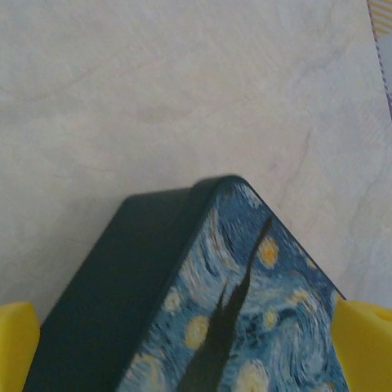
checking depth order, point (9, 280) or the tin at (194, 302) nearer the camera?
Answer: The tin at (194, 302), by the look of it.
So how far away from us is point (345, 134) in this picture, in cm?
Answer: 37.2 cm or so.
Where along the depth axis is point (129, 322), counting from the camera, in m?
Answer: 0.102 m, roughly.
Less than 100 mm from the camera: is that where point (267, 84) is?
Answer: no
